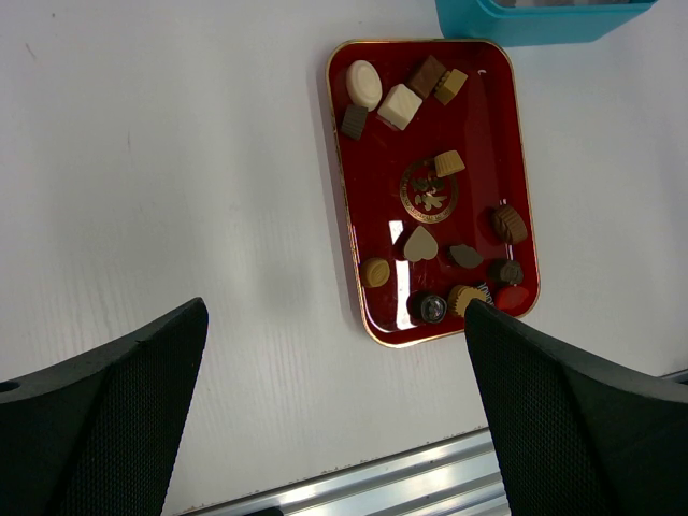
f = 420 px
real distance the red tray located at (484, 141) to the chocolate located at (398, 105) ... 91 millimeters.
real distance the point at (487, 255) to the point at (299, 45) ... 231 millimeters.
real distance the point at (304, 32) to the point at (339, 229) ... 155 millimeters.
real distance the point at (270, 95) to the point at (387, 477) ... 320 millimeters.
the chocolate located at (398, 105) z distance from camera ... 330 millimeters.
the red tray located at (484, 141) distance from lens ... 368 millimeters.
